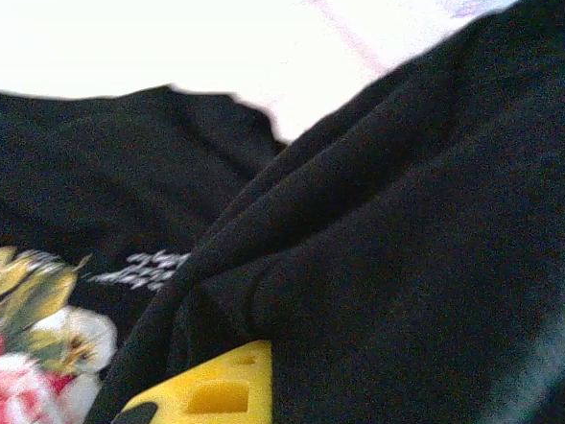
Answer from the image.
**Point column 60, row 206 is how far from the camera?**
Roughly 219mm.

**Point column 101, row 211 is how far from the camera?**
Roughly 221mm.

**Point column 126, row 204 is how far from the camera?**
Roughly 221mm.

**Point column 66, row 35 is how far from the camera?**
Roughly 333mm.

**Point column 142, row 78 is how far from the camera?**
Roughly 342mm.

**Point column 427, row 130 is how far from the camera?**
Roughly 94mm.

